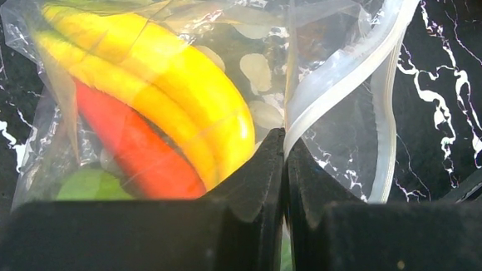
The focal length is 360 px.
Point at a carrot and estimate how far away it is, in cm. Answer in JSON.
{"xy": [160, 172], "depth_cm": 25.9}
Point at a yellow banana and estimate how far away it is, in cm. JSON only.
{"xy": [124, 38], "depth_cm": 23.3}
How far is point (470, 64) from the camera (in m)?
0.390
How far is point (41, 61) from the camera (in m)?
0.262
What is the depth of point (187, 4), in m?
0.289
